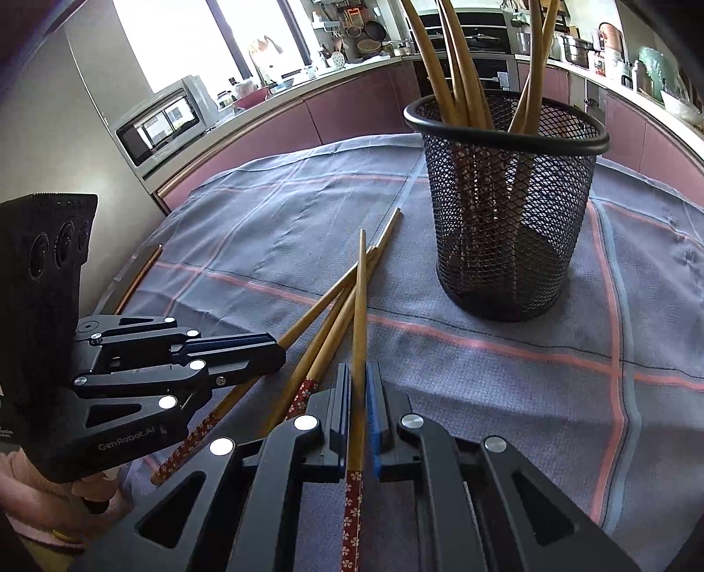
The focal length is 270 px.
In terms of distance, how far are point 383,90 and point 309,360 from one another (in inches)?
75.88

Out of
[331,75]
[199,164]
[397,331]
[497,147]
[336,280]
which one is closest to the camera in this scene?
[497,147]

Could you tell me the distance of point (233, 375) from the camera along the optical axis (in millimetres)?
116

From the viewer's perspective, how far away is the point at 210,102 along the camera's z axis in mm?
693

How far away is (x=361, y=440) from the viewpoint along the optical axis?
105mm

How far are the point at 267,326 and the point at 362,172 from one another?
0.184m

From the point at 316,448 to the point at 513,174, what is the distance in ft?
0.342

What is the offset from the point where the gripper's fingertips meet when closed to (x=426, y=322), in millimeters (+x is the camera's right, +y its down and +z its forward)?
(37, -27, 7)

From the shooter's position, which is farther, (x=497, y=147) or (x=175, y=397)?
(x=175, y=397)

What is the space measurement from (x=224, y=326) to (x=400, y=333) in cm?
12.6

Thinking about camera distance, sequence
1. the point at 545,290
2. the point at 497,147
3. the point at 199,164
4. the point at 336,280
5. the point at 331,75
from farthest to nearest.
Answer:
the point at 331,75 > the point at 199,164 > the point at 336,280 > the point at 545,290 > the point at 497,147

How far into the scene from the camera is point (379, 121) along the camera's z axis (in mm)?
1419

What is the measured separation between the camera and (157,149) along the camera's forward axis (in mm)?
600

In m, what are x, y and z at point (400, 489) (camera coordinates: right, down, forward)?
(0.019, 0.076, 0.091)

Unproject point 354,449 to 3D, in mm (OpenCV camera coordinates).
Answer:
(1, 60, 102)

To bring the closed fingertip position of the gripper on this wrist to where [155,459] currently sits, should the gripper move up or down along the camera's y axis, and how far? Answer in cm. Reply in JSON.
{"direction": "down", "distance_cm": 6.8}

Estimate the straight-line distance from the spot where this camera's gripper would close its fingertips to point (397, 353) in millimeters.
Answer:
24

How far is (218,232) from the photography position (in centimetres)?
27.7

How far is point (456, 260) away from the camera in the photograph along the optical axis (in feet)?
0.393

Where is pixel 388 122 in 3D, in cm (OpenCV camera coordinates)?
(24.3, -124.8, 153.2)

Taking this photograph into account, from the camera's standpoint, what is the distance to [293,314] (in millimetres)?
168

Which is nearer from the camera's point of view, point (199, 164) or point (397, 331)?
point (397, 331)

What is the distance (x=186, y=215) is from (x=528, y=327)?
443 mm

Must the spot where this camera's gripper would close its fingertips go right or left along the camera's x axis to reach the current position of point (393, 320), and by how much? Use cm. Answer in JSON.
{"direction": "right", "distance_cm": 2.1}

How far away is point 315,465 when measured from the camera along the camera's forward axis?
0.066 meters

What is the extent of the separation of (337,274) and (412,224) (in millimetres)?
67

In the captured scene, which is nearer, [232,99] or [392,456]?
[392,456]
